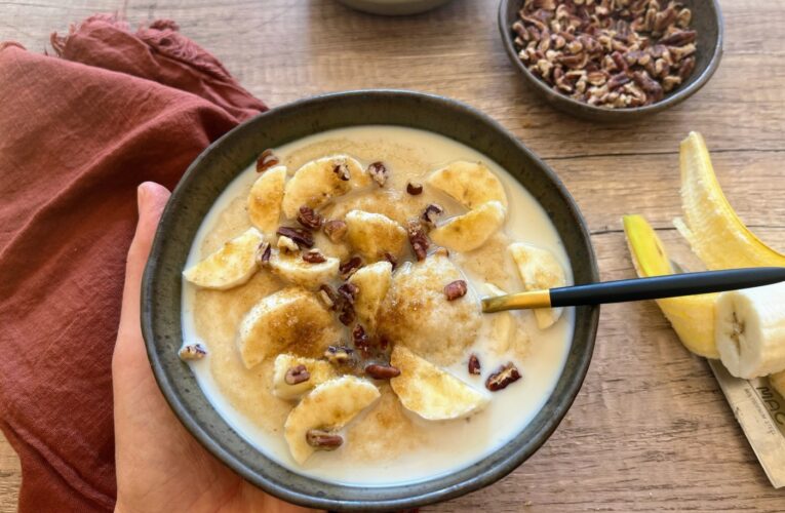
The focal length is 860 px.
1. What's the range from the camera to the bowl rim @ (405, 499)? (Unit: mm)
293
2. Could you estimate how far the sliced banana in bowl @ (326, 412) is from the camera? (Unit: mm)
306
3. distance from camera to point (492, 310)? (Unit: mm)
324
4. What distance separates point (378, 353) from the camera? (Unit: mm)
321
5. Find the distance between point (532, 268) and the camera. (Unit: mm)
329
